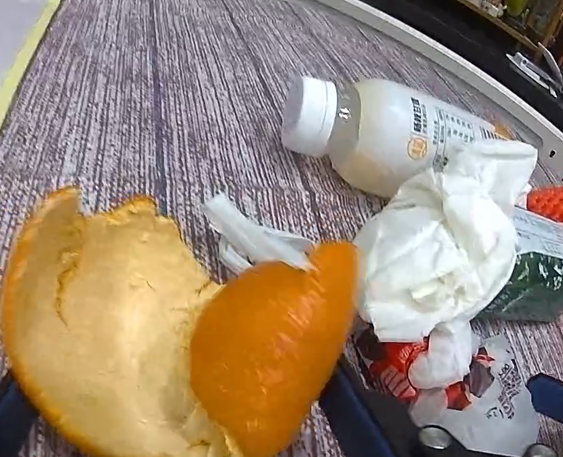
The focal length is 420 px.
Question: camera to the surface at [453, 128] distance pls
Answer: Somewhere near 202 millimetres.

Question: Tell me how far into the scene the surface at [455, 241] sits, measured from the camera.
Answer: Roughly 145 millimetres from the viewpoint.

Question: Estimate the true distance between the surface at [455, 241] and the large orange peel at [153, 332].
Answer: Looks like 112 millimetres.

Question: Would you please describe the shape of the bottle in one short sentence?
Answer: The bottle is roughly cylindrical, narrowing to a neck at the cap end.

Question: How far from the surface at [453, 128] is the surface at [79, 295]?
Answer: About 193 millimetres apart.

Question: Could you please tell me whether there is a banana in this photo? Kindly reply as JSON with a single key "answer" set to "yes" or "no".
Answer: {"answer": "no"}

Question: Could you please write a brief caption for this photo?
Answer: Assorted litter on a wood-patterned surface

